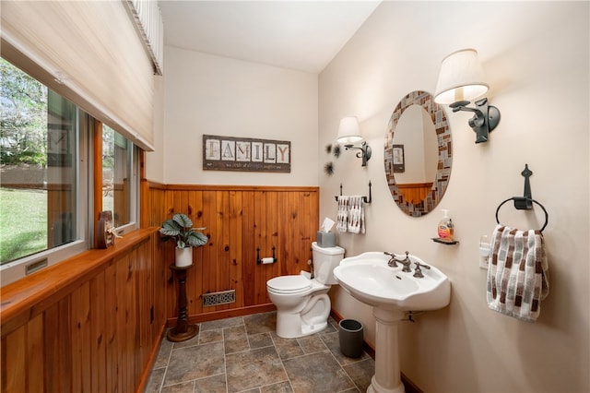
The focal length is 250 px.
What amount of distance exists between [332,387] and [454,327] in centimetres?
93

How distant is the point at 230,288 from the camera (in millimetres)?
2689

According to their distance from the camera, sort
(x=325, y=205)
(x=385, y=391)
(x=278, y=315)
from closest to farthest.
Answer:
(x=385, y=391)
(x=278, y=315)
(x=325, y=205)

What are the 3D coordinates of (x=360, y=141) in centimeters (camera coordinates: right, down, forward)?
(59, -49, 220)

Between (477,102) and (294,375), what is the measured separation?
2096 millimetres

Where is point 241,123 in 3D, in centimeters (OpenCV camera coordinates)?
(-60, -83, 277)

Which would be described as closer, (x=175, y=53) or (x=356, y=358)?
(x=356, y=358)

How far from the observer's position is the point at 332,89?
2.75 metres

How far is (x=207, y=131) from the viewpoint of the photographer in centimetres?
266

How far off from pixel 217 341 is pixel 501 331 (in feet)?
6.96

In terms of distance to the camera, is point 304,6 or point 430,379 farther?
point 304,6

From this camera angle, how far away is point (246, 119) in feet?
9.14

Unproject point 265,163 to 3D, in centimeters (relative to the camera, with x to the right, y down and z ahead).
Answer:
(-34, -38, 284)

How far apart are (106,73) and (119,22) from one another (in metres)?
0.35

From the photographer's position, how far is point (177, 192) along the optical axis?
2.53 meters

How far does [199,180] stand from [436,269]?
2281 millimetres

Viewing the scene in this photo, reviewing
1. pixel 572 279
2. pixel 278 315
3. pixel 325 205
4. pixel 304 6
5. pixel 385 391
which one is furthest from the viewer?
pixel 325 205

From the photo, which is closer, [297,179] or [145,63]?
[145,63]

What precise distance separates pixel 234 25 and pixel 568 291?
2.76 meters

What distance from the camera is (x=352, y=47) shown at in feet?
7.70

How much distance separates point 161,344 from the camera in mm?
2186

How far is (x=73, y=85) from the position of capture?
0.77 metres

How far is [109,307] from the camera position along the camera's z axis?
1.15m
